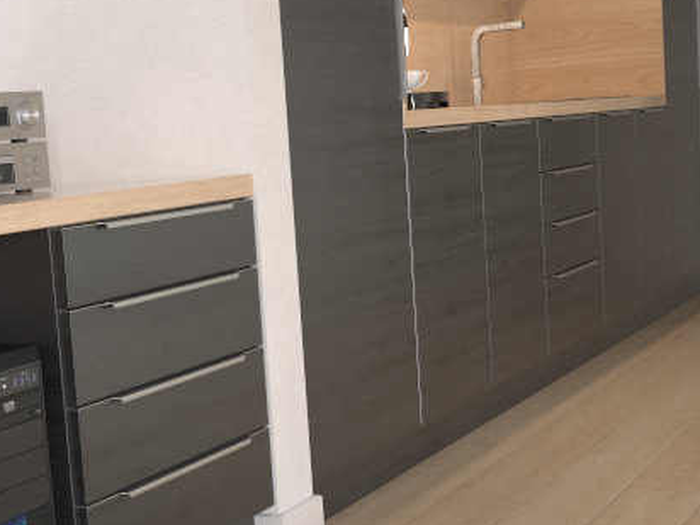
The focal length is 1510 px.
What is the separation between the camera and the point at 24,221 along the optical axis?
218 centimetres

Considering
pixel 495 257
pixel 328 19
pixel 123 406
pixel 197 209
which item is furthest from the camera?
pixel 495 257

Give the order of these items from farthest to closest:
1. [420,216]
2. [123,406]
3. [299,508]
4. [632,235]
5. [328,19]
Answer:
1. [632,235]
2. [420,216]
3. [328,19]
4. [299,508]
5. [123,406]

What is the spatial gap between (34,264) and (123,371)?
242 mm

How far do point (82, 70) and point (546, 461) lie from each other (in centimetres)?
146

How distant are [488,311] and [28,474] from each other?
77.9 inches

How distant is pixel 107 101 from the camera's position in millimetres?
2929

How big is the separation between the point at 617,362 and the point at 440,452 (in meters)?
1.35

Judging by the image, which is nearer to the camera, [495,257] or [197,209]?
[197,209]

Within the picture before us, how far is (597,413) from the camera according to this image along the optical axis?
4.14m

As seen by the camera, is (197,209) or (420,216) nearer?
(197,209)

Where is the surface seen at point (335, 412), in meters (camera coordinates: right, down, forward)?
(-0.03, 0.31, 3.12)

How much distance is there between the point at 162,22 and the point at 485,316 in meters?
1.44

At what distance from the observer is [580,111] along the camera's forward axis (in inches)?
189

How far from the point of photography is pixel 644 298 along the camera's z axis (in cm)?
551

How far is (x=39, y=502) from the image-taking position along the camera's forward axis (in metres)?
2.24

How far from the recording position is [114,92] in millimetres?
2923

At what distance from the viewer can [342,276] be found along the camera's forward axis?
10.4 feet

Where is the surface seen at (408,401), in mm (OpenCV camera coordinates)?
(134, 322, 3483)

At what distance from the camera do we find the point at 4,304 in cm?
231

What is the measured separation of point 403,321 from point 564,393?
115cm

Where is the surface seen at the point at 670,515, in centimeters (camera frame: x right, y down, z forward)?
(64, 51, 307)

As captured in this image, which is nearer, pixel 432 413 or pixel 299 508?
pixel 299 508
